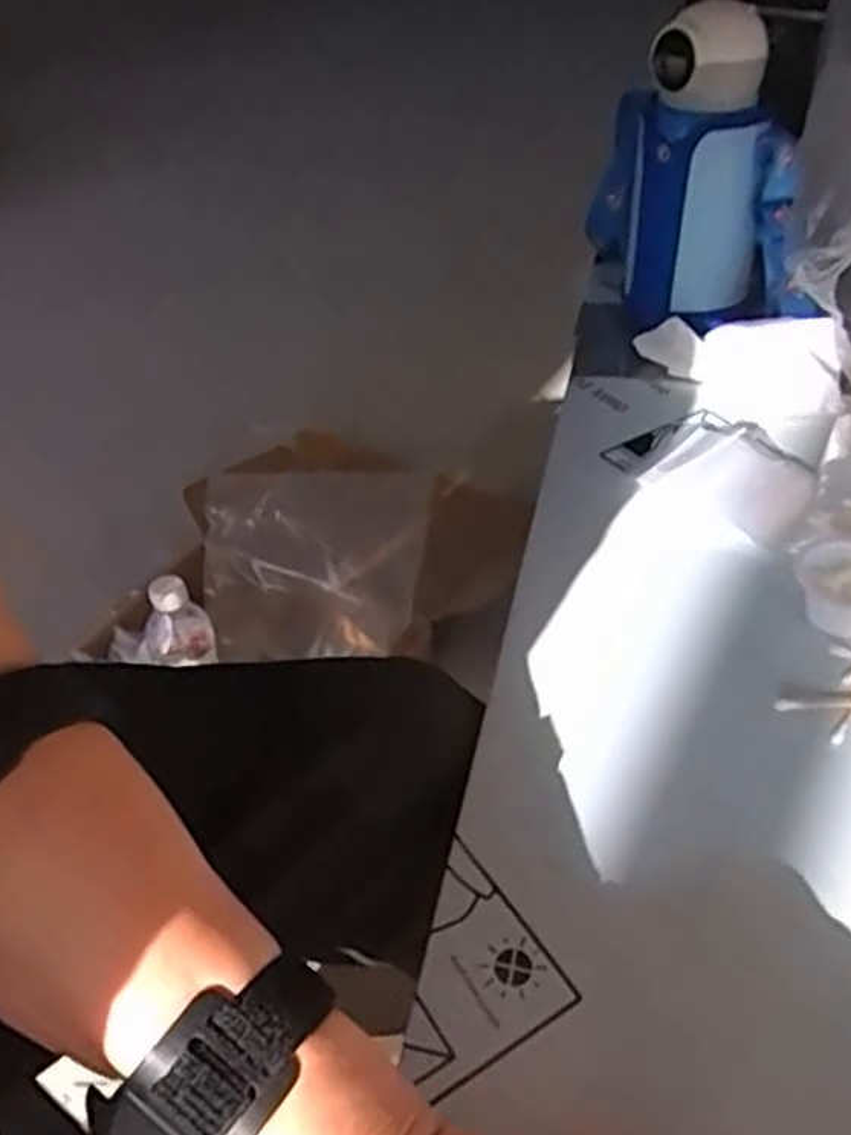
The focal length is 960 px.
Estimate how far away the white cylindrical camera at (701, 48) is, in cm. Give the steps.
Opposite edges: (648, 56), (768, 55)
Actual size: about 8.0 cm
Size in pixels = sqrt((768 - 648)^2 + (56 - 55)^2) = 120 px
Depth = focal length * actual size / size in pixels = 960 * 8.0 / 120 = 64.0 cm
